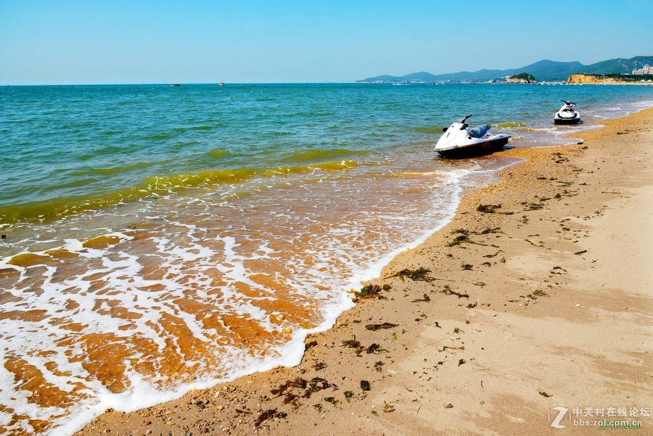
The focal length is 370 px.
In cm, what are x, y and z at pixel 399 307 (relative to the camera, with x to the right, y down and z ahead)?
(97, 118, 490)

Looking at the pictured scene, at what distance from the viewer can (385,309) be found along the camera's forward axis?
4.88m

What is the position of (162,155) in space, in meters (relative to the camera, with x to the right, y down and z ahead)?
(-7.45, -2.86, 16.92)

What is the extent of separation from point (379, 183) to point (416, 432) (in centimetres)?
972

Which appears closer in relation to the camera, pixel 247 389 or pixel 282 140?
pixel 247 389

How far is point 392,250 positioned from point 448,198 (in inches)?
165

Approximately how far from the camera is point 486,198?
9850mm

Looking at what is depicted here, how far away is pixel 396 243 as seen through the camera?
7.21 metres

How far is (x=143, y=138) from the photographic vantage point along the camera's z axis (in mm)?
20665

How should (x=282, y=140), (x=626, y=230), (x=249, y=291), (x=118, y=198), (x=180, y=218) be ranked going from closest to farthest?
(x=249, y=291), (x=626, y=230), (x=180, y=218), (x=118, y=198), (x=282, y=140)

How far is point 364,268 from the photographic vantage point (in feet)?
20.3

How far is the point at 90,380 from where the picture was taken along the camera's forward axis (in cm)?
391

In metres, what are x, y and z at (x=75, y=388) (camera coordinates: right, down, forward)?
(-2.56, 1.74, 3.81)

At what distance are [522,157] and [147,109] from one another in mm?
34437

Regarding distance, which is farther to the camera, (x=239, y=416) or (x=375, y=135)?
(x=375, y=135)

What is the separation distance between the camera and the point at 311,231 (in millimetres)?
8010

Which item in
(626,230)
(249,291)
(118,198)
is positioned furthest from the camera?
(118,198)

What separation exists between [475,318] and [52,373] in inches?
190

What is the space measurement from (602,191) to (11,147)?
78.1ft

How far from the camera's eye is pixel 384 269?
6.07 metres

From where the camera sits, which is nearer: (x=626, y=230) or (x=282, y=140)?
(x=626, y=230)

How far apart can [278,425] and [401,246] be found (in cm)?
446

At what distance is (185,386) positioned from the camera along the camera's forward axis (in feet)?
12.3
